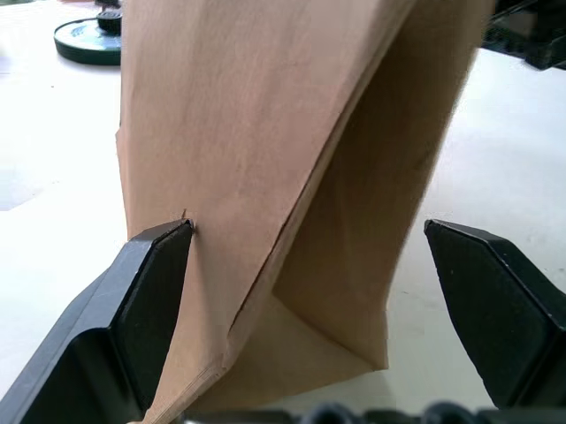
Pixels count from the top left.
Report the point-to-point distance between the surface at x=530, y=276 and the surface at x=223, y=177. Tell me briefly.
Measured in 3D, the distance from the surface at x=530, y=276 to the surface at x=223, y=177 is 7.3cm.
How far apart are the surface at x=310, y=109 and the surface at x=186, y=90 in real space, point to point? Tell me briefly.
Going straight from the surface at x=310, y=109 to the surface at x=186, y=90 covers 5.7cm.
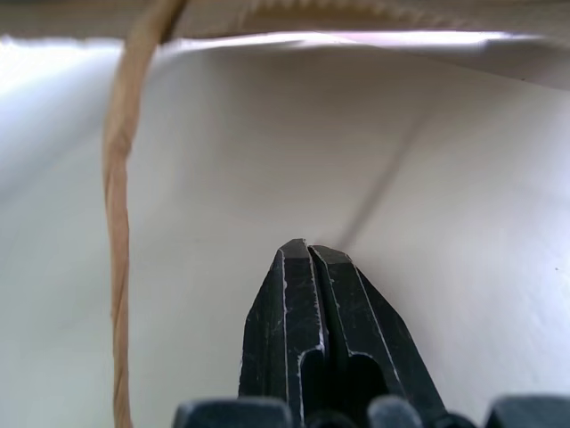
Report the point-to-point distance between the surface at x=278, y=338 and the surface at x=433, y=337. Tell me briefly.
Measured in 3D, the distance from the surface at x=278, y=338 to the surface at x=433, y=337 is 4.7cm.
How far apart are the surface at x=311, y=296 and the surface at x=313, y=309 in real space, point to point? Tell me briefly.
Going straight from the surface at x=311, y=296 to the surface at x=313, y=309 covers 0.3cm.
